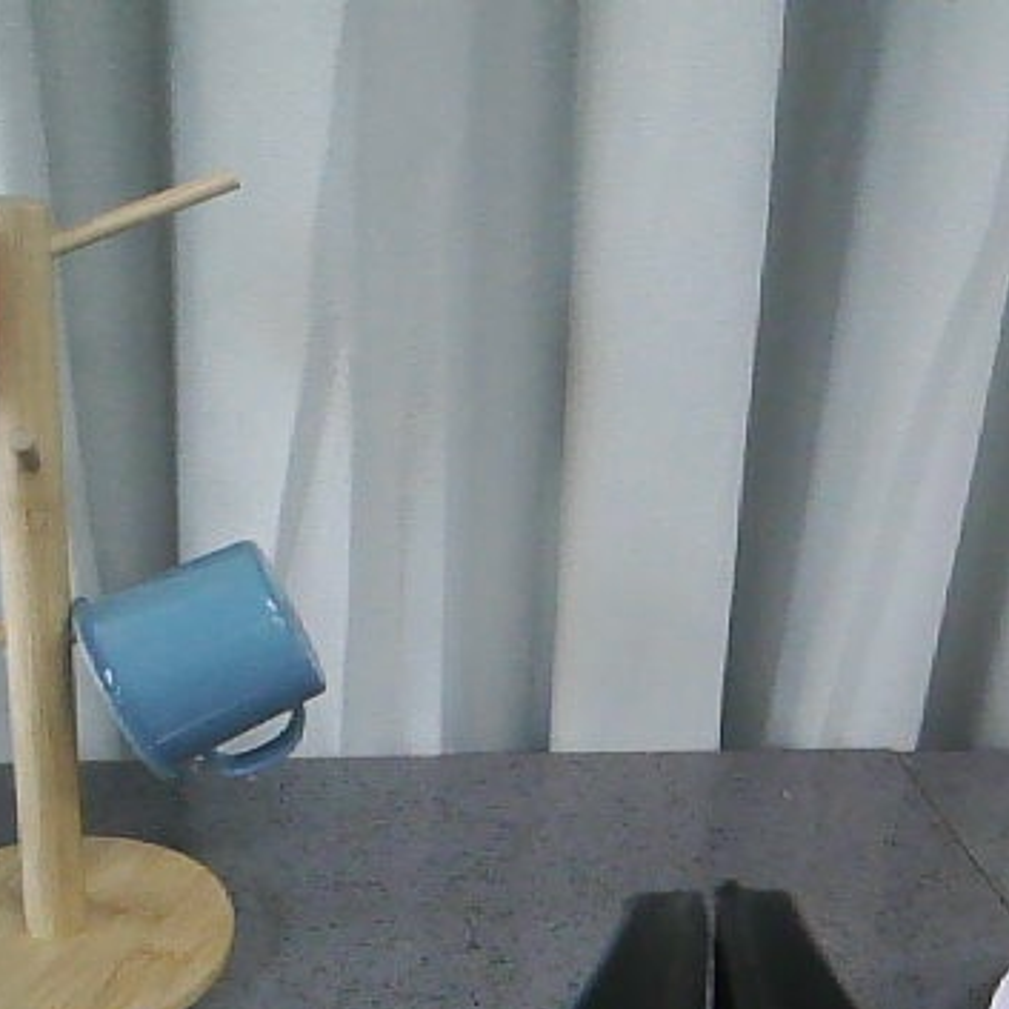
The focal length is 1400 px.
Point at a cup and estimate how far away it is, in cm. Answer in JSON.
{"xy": [204, 655], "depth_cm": 50.4}
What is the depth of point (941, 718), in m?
0.841
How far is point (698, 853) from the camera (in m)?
0.687
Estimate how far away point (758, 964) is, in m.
0.097
